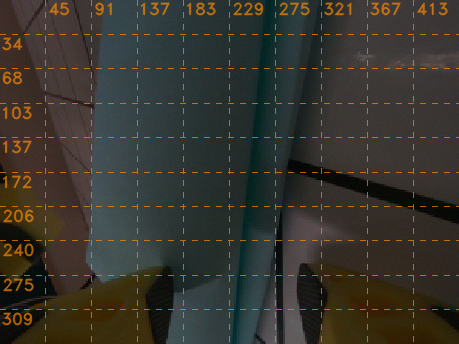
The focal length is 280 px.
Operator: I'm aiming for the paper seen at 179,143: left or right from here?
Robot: left
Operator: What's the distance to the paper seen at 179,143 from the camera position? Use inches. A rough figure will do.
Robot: 3
